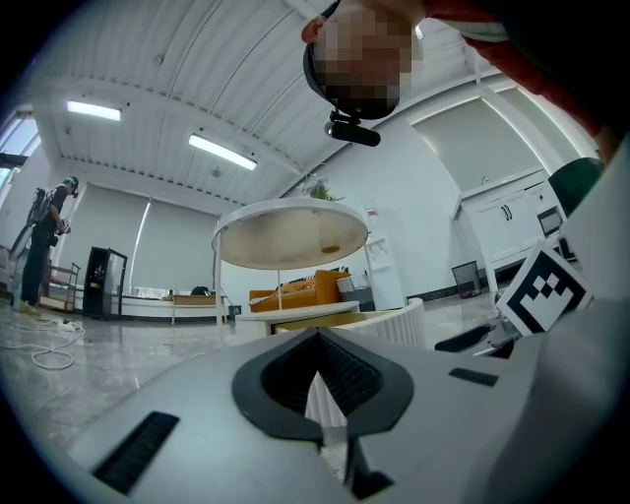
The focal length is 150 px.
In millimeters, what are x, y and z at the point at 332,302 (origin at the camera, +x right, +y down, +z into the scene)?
(178, 547, 1556)

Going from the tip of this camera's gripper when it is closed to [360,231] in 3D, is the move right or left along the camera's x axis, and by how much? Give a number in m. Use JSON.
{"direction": "right", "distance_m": 0.148}

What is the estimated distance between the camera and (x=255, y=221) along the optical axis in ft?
1.21

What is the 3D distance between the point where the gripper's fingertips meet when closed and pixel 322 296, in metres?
1.44

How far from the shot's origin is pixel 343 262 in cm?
215.4

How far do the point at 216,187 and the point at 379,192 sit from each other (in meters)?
3.44

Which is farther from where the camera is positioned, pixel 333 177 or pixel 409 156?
pixel 333 177

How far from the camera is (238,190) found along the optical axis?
3.19m

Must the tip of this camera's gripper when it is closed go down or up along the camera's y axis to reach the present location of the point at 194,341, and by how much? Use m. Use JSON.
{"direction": "down", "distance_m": 0.646}

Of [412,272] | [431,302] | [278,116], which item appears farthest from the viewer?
[278,116]

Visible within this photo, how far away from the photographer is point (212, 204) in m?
3.11

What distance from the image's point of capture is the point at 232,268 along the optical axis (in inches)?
124.50

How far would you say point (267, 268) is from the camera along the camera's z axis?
0.75 meters

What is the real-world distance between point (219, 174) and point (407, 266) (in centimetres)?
329.7

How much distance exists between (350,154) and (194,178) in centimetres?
327.4

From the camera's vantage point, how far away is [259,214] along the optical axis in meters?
0.32

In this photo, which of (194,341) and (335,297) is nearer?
(194,341)

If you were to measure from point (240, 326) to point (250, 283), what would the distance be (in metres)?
3.33

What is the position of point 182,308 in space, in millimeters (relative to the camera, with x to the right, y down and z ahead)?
(-2483, 1052, 2126)

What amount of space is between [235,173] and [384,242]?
3132 millimetres

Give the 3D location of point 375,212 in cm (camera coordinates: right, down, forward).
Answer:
(72.5, -48.9, 169.9)

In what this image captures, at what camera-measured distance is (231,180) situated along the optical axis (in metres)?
2.86

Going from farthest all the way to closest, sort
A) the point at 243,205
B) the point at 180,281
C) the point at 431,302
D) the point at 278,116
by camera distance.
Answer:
1. the point at 243,205
2. the point at 180,281
3. the point at 278,116
4. the point at 431,302

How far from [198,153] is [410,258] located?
3.82 meters

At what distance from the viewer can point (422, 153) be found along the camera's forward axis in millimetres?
1561

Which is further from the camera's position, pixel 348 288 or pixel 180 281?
pixel 180 281

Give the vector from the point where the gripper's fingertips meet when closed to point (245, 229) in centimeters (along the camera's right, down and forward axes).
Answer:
(-20.3, -11.6, 27.8)
